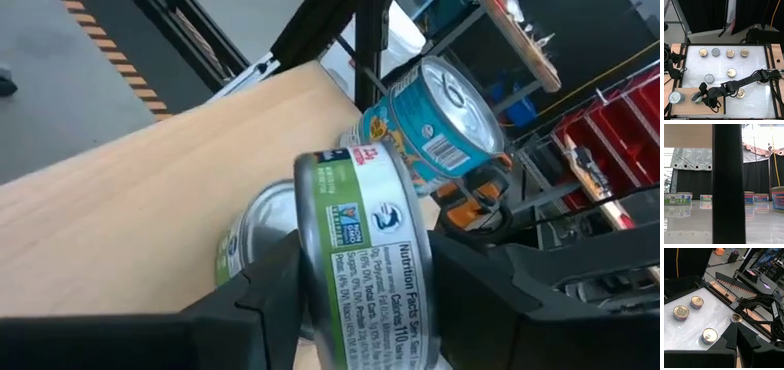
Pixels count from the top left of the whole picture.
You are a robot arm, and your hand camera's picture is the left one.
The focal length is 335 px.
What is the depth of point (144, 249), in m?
0.146
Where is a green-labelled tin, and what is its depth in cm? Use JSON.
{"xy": [367, 242], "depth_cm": 8.6}
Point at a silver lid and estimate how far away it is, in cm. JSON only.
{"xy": [250, 249], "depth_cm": 14.0}
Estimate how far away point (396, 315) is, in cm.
8.4
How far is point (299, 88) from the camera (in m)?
0.274
